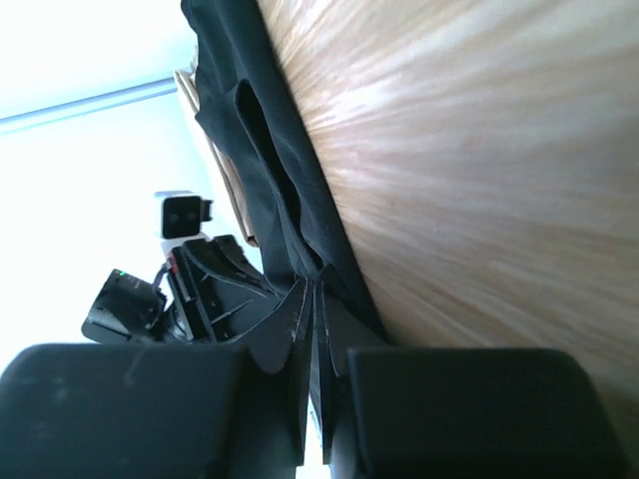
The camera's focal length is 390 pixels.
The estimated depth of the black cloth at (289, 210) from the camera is 16.3 centimeters.
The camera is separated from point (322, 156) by 12.4 centimeters.
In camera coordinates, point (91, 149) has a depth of 64.2 centimeters.
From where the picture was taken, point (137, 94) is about 63.3 centimeters away.
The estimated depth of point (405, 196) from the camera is 8.1 centimeters.
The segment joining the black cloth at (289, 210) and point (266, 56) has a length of 5.9 centimeters.
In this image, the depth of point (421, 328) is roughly 9.7 centimeters.
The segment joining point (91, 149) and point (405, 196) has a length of 70.2 centimeters.
